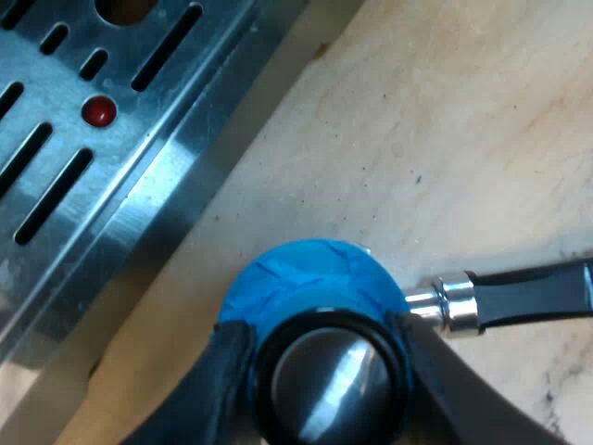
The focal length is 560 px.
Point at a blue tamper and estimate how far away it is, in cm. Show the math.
Pixel: (306, 278)
Edge pixels: (222, 304), (387, 271)
Span in pixels = √((387 − 222)² + (304 − 271)²) = 168 px
True span ≈ 4.3 cm
Distance = focal length × true span / span in pixels = 560 × 4.3 / 168 = 14.3 cm
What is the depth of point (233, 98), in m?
0.191
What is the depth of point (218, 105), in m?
0.189
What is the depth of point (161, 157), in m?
0.184
